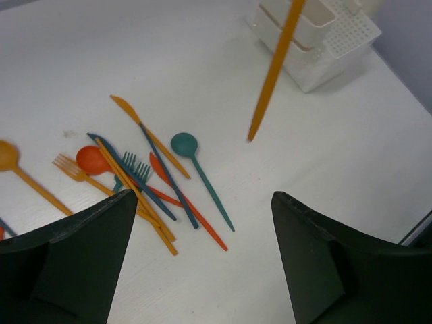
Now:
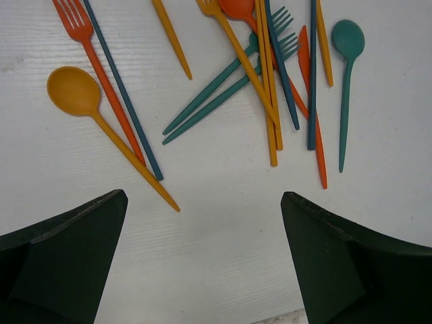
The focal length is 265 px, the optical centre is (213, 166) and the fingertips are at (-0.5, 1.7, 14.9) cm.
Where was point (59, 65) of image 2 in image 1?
out of view
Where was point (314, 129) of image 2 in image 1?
[192, 211]
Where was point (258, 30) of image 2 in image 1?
[116, 173]
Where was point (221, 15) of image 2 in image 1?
[87, 177]
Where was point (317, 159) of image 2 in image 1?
[208, 232]
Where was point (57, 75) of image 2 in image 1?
out of view
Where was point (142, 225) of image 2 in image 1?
out of view
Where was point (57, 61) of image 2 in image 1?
out of view
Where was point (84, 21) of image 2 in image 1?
out of view
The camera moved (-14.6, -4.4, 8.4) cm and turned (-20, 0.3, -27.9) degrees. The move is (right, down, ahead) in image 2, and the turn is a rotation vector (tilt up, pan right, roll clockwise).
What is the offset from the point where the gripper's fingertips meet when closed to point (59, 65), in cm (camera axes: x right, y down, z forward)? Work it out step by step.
Same point in image 1: out of view, so can't triangulate
Estimated depth ≈ 24.0 cm
Right of the camera ≈ -14.2 cm
Down from the camera ≈ -9.2 cm
Offset = (right, down, depth) - fingertips = (-14.2, -9.2, 24.0) - (-0.5, 1.7, 14.9) = (-13.7, -10.9, 9.1) cm
If I closed now, would that point be between the fingertips? no
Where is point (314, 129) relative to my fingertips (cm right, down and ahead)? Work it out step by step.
Same point in image 1: (192, 211)
Lens distortion: small
Without the rotation = (192, 211) rotated by (20, -0.3, 27.9) degrees = (194, 106)
Disparity in x = 194 - 314 = -120 px
Pixels from centre = 194 - 213 = -19 px
Depth = (focal length * move right - pixels from centre * move ahead) / disparity = (265 * (-14.6) - (-19) * 8.4) / (-120) = (-3869 - (-159.6)) / (-120) = -3709.4 / (-120) = 30.9 cm
Right of the camera = (x - centre x) * depth / focal length = (314 - 213) * 30.9 / 265 = 11.8 cm
Down from the camera = (y - centre y) * depth / focal length = (129 - 166) * 30.9 / 265 = -4.3 cm
Offset = (right, down, depth) - fingertips = (11.8, -4.3, 30.9) - (-0.5, 1.7, 14.9) = (12.3, -6.0, 16.0) cm
If I closed now, would that point be between the fingertips? no
